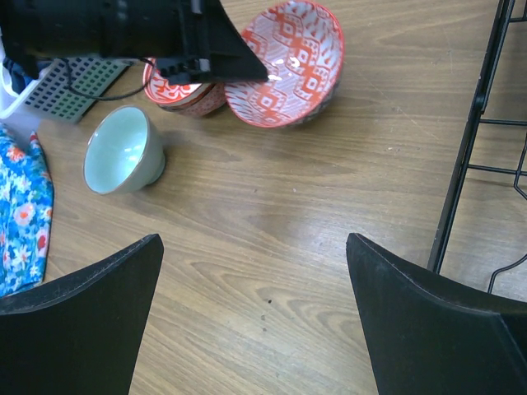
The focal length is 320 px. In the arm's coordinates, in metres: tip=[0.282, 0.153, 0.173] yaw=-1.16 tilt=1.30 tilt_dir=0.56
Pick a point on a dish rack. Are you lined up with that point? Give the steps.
Dish rack: at (504, 18)
Where the gripper would land if lowered straight down: (346, 282)
Gap right in the image ≈ 0.141 m
Gap up in the image ≈ 0.147 m
Image right, in the arm's axes = (cos(yaw), sin(yaw)) = (cos(-1.16), sin(-1.16)) = (0.399, -0.917)
Image up, in the arm's axes = (-sin(yaw), cos(yaw)) = (0.917, 0.399)
Move = gap right × image right + gap up × image up = 0.141 × (0.399, -0.917) + 0.147 × (0.917, 0.399) = (0.191, -0.071) m
New position = tip + move = (0.282, 0.153) + (0.191, -0.071) = (0.473, 0.082) m
Length of the move = √(0.191² + (-0.071)²) = 0.204 m
Lined up (within 0.02 m)? 0.204 ≥ 0.02, so no
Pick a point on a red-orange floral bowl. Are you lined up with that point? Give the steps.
Red-orange floral bowl: at (297, 37)
Where the gripper would land if lowered straight down: (346, 282)
Gap right in the image ≈ -0.006 m
Gap up in the image ≈ 0.225 m
Image right, in the arm's axes = (cos(yaw), sin(yaw)) = (cos(-1.16), sin(-1.16)) = (0.399, -0.917)
Image up, in the arm's axes = (-sin(yaw), cos(yaw)) = (0.917, 0.399)
Move = gap right × image right + gap up × image up = -0.006 × (0.399, -0.917) + 0.225 × (0.917, 0.399) = (0.204, 0.095) m
New position = tip + move = (0.282, 0.153) + (0.204, 0.095) = (0.486, 0.248) m
Length of the move = √(0.204² + 0.095²) = 0.225 m
Lined up (within 0.02 m)? 0.225 ≥ 0.02, so no
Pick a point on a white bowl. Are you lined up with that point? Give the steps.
White bowl: at (125, 156)
Where the gripper would land if lowered straight down: (346, 282)
Gap right in the image ≈ -0.276 m
Gap up in the image ≈ 0.183 m
Image right, in the arm's axes = (cos(yaw), sin(yaw)) = (cos(-1.16), sin(-1.16)) = (0.399, -0.917)
Image up, in the arm's axes = (-sin(yaw), cos(yaw)) = (0.917, 0.399)
Move = gap right × image right + gap up × image up = -0.276 × (0.399, -0.917) + 0.183 × (0.917, 0.399) = (0.058, 0.326) m
New position = tip + move = (0.282, 0.153) + (0.058, 0.326) = (0.340, 0.479) m
Length of the move = √(0.058² + 0.326²) = 0.331 m
Lined up (within 0.02 m)? 0.331 ≥ 0.02, so no
